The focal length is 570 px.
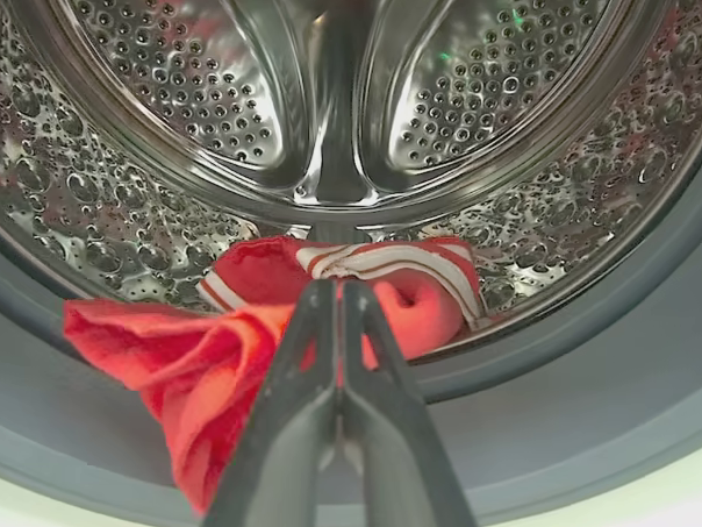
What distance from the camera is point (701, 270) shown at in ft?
0.56

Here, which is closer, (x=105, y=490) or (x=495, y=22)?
(x=105, y=490)

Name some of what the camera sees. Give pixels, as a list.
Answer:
- seal [592, 377]
- clothes [162, 364]

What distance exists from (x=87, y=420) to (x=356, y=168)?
35.4 centimetres

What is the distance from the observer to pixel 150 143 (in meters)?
0.49

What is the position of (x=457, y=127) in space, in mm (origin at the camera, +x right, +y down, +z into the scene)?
(92, -117, 486)

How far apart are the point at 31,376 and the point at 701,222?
0.24 m

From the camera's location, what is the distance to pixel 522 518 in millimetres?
214

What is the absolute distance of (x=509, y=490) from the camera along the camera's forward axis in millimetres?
202

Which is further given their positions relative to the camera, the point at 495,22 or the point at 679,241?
the point at 495,22

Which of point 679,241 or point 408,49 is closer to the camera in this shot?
point 679,241

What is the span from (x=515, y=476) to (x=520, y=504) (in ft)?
0.07

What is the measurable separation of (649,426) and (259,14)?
393 millimetres

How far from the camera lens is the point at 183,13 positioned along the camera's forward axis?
440 mm

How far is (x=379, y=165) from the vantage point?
1.689 feet

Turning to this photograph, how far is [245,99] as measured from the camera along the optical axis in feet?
1.58

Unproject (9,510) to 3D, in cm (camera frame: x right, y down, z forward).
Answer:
(-13.2, 9.5, 21.9)

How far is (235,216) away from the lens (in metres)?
0.49
